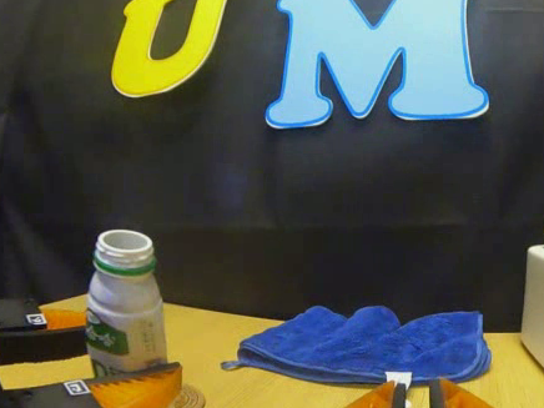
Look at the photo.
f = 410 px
1. camera to the surface at (377, 349) distance pls
[mm] Answer in JSON.
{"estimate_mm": 437}
2. Checking: how far is the surface at (424, 180) from my camera right now in mm? Answer in JSON.
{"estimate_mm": 566}
3. Quick one: depth of the surface at (493, 196) in mm? Answer in JSON.
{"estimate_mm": 522}
4. How far away does the surface at (441, 117) sit from the point where this was shot in mm? Answer in JSON.
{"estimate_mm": 551}
5. is the surface at (124, 106) nearer to camera compared to the surface at (423, 308)
Answer in JSON.
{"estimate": false}
6. Camera-to-surface at (298, 322) range in mm? Answer in JSON.
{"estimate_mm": 581}
7. How far are the surface at (424, 180) and the surface at (377, 349) from each other in mm? Answer in JSON.
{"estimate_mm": 297}
8. I want to know how far the surface at (493, 196) is from the surface at (298, 322). [mm] Answer in JSON.
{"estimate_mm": 369}
